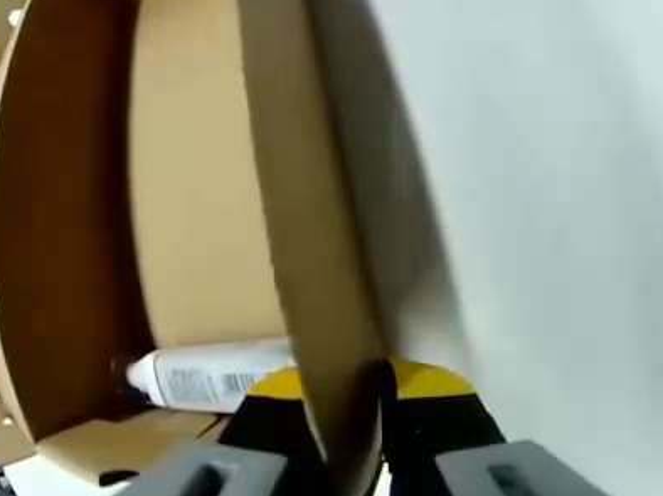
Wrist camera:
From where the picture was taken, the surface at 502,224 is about 5 in away.
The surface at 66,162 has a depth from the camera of 6 in.
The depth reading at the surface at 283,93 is 4 in.
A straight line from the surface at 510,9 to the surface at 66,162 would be 10 in long.
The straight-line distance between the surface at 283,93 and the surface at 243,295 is 4 in.
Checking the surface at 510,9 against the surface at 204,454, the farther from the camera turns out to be the surface at 510,9.
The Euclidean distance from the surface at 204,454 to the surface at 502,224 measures 5 in.
